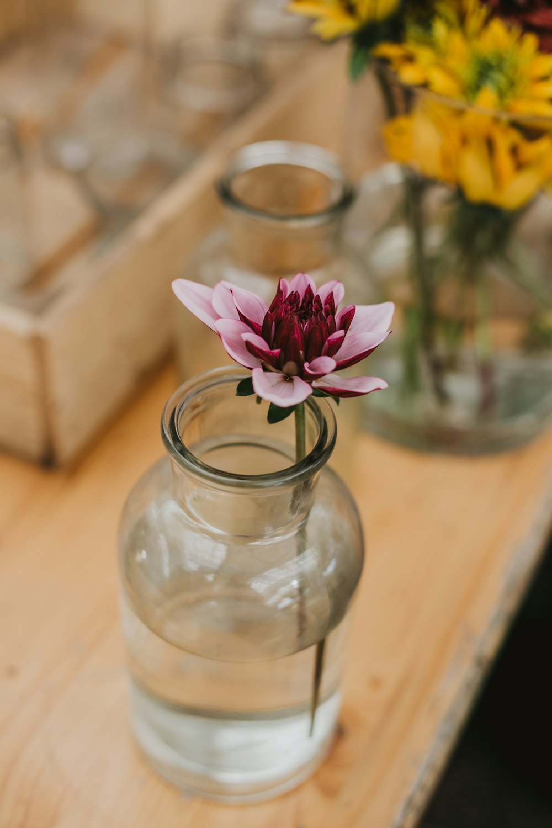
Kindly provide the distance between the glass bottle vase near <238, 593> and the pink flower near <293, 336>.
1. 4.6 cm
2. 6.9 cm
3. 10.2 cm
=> 3.
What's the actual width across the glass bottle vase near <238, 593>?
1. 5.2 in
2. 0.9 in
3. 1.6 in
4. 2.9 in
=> 4.
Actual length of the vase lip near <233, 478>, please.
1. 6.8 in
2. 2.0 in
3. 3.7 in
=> 2.
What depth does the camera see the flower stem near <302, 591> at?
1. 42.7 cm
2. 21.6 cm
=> 1.
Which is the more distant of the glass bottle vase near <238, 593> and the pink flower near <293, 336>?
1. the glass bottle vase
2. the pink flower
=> 1.
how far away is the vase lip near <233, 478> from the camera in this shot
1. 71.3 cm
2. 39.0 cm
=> 2.
